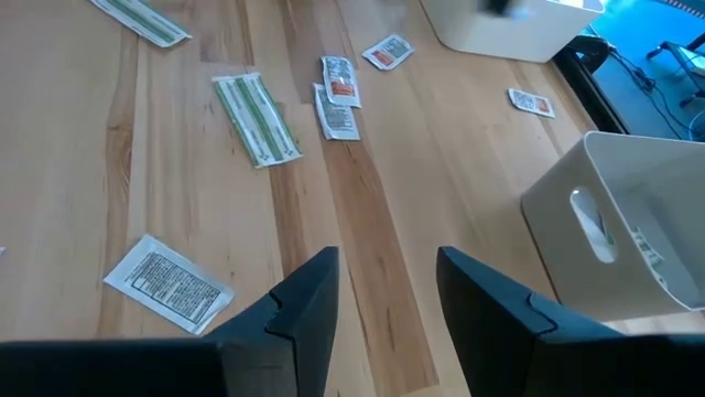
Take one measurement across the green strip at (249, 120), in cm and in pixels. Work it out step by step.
Actual size ≈ 3.7 cm
Edges: (235, 128), (275, 108)
Size in pixels = √((275 − 235)² + (128 − 108)²) = 45 px
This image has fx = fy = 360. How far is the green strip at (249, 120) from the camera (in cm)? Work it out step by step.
Depth = focal length × actual size / size in pixels = 360 × 3.7 / 45 = 29.6 cm
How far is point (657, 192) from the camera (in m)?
0.372
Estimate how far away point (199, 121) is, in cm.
26.2
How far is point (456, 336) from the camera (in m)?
0.089
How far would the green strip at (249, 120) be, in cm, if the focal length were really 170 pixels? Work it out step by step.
Depth = focal length × actual size / size in pixels = 170 × 3.7 / 45 = 14.0 cm
